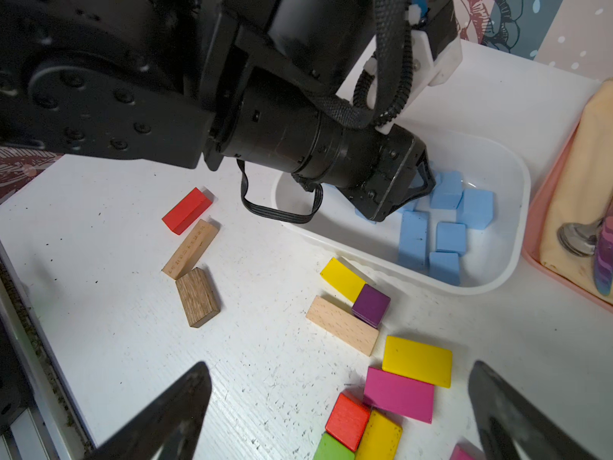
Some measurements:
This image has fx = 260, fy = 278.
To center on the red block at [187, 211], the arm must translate left.
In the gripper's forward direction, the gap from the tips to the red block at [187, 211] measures 0.259 meters.
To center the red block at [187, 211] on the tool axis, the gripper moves 0.210 meters to the left and 0.050 meters down.
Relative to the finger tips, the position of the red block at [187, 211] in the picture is higher.
